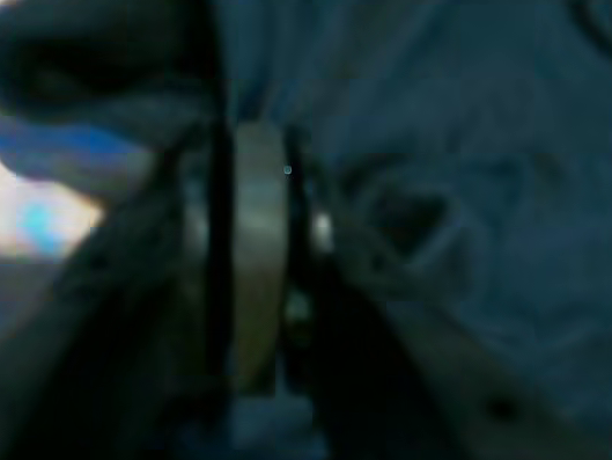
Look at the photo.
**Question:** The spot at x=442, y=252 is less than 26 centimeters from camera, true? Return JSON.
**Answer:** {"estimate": true}

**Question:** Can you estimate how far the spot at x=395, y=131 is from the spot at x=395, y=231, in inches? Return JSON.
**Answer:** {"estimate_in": 1.1}

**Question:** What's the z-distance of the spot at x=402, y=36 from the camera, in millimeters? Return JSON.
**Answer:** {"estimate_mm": 178}

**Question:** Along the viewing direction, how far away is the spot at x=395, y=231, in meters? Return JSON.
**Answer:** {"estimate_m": 0.179}

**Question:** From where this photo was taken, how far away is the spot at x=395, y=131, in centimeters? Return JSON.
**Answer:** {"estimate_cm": 18.0}

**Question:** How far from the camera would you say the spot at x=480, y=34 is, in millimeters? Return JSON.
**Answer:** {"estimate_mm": 190}

